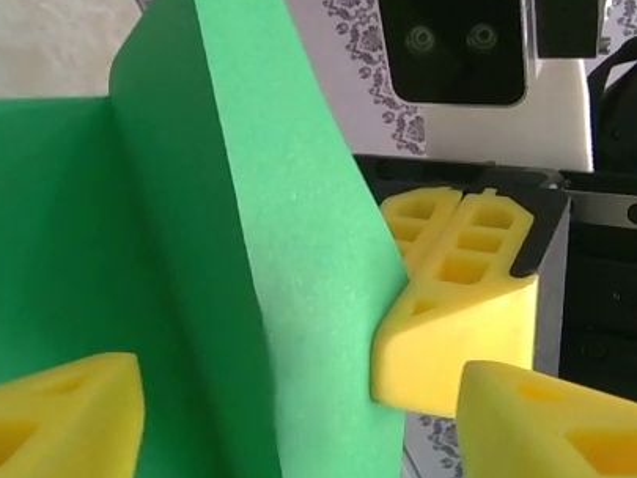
Q: Please estimate how far the green paper seen at <241, 211> lies ahead of the gripper tips along its pointing axis.
A: 0.7 in more.
Q: For the fingers to point straight at the green paper seen at <241, 211>, how much horizontal and vertical travel is needed?
A: The move is 0.4 in to the left and 0.8 in up.
